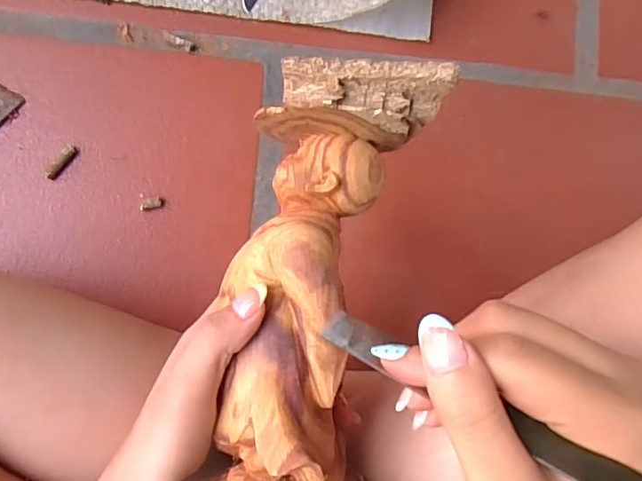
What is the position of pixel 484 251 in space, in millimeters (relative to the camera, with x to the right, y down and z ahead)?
(126, 9, 407)

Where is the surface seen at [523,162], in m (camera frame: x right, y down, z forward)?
(0.160, -0.062, 0.421)

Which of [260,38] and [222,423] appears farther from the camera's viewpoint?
[260,38]

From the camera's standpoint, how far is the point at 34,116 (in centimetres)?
38.5

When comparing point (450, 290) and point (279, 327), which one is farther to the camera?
point (450, 290)

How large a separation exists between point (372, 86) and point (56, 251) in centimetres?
27.6

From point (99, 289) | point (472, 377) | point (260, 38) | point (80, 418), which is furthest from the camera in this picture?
point (260, 38)

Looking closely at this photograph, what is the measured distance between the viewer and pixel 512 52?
44.1 cm

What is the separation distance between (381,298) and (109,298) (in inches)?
7.96

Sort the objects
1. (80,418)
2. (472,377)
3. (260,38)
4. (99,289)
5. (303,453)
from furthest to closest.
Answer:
(260,38) → (99,289) → (80,418) → (303,453) → (472,377)

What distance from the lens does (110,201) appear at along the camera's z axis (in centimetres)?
38.2

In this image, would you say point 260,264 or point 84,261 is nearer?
point 260,264

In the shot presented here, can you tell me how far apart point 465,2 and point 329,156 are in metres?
0.284

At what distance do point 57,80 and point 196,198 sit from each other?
0.486ft

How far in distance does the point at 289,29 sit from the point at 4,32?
0.756ft

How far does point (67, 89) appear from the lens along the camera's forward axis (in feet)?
1.287

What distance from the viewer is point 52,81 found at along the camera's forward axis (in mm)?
392

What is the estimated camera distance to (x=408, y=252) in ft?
1.300

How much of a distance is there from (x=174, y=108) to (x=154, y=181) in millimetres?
60

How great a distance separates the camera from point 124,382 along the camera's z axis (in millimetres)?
266

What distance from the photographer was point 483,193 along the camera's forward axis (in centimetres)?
41.0

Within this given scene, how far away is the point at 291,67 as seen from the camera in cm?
22.1

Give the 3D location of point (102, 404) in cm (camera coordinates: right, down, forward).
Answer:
(-11.3, 8.5, 25.7)
